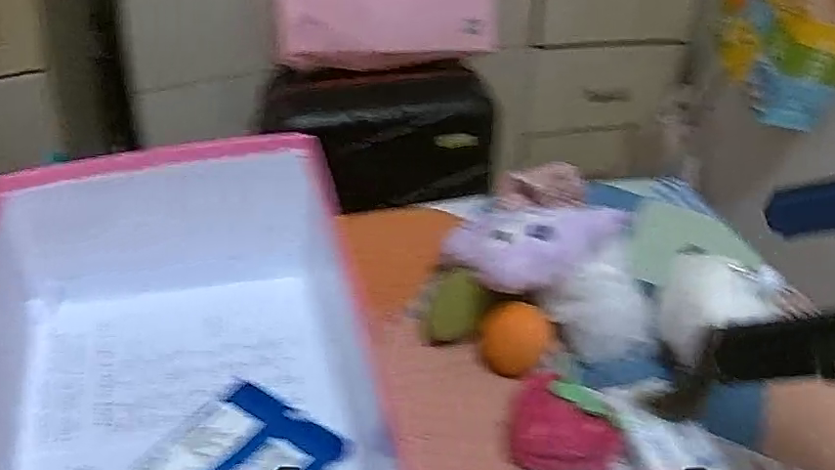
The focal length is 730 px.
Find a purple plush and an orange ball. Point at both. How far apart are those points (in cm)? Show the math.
Purple plush: pixel (537, 245), depth ≈ 42.5 cm
Orange ball: pixel (515, 338), depth ≈ 42.4 cm
Offset across the image ≈ 5.6 cm
Depth offset = 42.5 − 42.4 = 0.1 cm
Straight-line distance = √(offset across the image² + depth offset²) = √(5.6² + 0.1²) = 5.6 cm
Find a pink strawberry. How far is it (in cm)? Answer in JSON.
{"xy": [562, 431], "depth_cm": 37.5}
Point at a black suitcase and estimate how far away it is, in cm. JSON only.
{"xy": [381, 138], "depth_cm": 99.7}
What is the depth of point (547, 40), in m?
1.238
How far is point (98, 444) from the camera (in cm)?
35.9
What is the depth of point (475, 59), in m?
1.215
